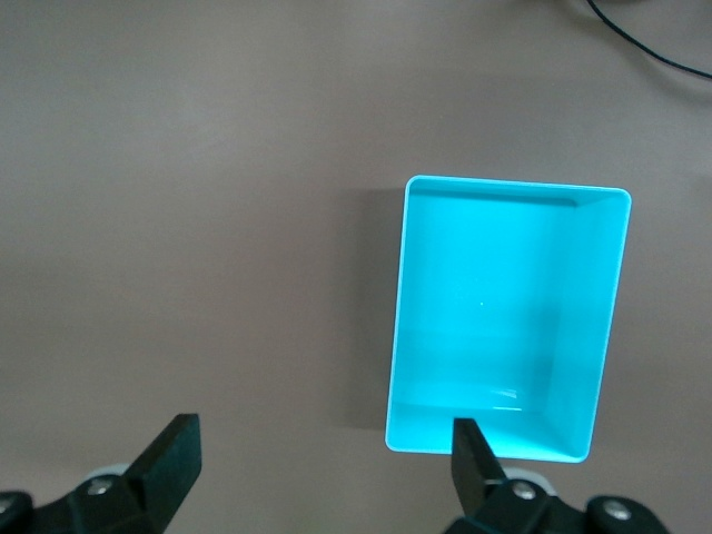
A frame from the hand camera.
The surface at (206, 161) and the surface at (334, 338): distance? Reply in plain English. The segment joining the surface at (206, 161) and the surface at (334, 338) has a length of 28.7 cm.
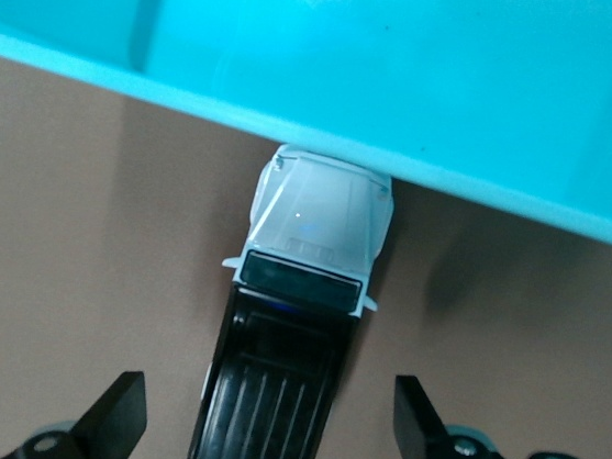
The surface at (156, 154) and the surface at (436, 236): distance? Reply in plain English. The segment joining the surface at (156, 154) and the surface at (436, 236) has a length of 12.5 cm.
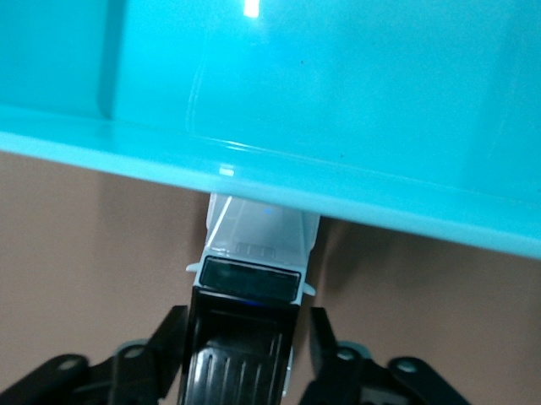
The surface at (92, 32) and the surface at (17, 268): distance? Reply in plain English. The segment joining the surface at (92, 32) and the surface at (17, 268) has a length of 13.6 cm.
